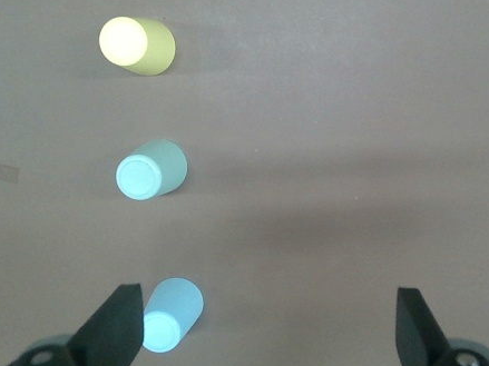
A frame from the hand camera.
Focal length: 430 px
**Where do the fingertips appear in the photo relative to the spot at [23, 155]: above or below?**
below

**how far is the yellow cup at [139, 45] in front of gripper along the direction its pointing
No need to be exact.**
around 0.36 metres

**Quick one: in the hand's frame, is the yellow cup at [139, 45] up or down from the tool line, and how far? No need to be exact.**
up by 0.13 metres

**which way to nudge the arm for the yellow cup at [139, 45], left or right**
left

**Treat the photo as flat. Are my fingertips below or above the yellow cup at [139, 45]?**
below

